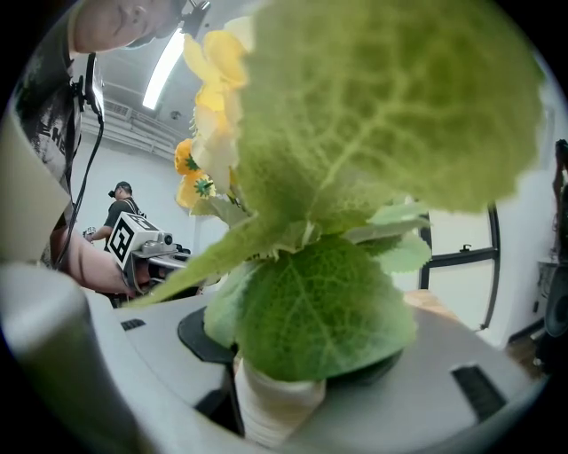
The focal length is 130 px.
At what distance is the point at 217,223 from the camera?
2107 millimetres

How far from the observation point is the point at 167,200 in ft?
6.494

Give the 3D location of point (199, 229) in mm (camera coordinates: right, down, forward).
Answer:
(-1666, 90, 2334)

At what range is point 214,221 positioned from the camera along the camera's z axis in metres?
2.152

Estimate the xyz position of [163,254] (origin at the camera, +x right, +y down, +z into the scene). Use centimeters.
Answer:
(-21.2, 5.3, 18.4)

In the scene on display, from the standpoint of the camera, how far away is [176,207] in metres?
2.106

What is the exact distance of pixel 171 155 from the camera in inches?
74.92

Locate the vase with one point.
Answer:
(271, 403)

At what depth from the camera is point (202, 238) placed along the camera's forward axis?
2.261m

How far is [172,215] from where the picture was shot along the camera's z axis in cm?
204.4

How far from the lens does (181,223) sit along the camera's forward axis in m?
2.161
